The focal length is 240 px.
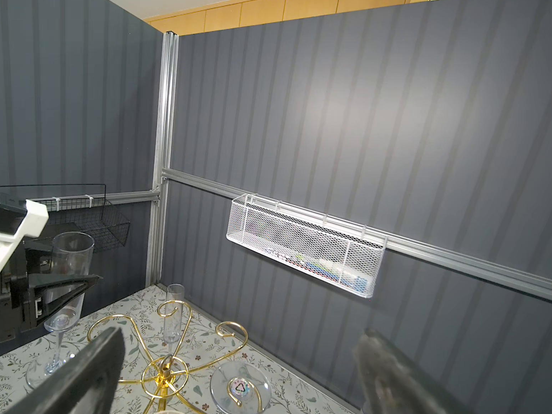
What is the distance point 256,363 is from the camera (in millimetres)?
745

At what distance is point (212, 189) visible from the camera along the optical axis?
0.835 m

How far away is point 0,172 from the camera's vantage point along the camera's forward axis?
19.55 inches

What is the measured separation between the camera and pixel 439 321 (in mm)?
616

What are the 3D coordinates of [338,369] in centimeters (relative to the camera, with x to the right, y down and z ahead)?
(17.3, 43.8, 73.2)

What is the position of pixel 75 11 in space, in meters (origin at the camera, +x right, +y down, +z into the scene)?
(-0.541, -0.496, 0.570)

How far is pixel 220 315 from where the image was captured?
90.4cm

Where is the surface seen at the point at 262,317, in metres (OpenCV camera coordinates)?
(-0.053, 0.352, 0.824)

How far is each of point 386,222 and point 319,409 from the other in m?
0.491

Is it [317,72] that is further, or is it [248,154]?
[248,154]

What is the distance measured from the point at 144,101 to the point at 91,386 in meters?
0.953

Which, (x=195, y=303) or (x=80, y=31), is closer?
(x=80, y=31)

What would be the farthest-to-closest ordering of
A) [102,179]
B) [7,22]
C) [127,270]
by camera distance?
[127,270] > [102,179] > [7,22]

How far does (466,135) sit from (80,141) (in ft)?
3.221

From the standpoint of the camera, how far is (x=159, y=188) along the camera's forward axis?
930 millimetres

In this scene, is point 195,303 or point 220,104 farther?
point 195,303

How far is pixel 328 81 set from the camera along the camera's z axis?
647mm

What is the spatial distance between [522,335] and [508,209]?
0.239m

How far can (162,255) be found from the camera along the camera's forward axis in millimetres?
1009

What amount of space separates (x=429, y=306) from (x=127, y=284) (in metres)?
1.016

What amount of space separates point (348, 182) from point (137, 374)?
740mm

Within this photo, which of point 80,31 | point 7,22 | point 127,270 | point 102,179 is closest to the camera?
point 7,22

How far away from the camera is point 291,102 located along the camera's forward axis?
0.692 metres
